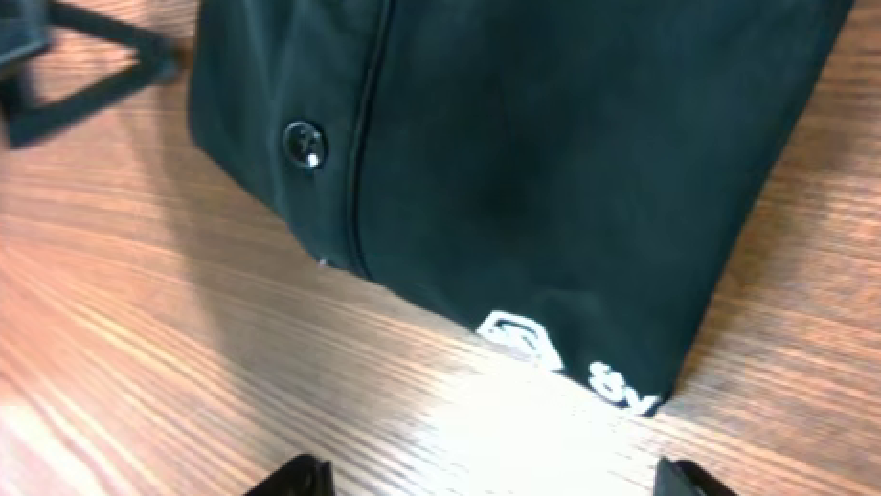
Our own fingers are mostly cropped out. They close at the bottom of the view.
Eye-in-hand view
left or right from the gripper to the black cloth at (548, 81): Right.
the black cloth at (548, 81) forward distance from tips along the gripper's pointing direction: 6 cm.
